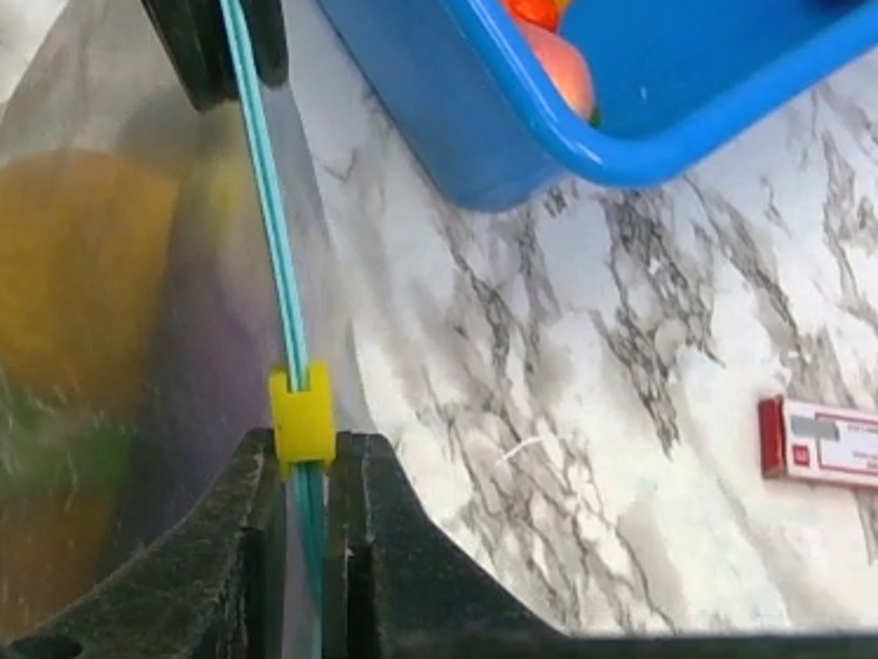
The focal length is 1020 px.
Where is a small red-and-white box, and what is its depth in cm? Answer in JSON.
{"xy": [822, 444], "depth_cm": 47.9}
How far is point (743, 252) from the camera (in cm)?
51.4
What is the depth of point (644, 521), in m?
0.452
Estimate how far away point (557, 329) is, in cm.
46.5
